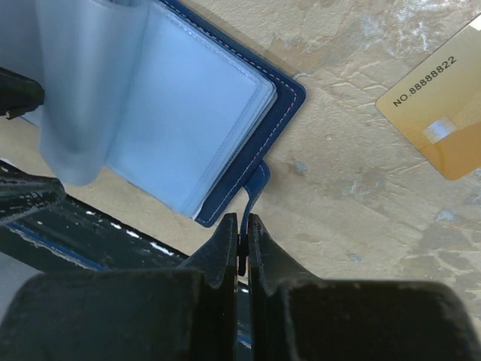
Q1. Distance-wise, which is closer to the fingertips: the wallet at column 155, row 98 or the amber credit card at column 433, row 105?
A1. The wallet.

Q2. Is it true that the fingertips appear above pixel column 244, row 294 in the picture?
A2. Yes.

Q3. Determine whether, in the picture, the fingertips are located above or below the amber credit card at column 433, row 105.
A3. Below.

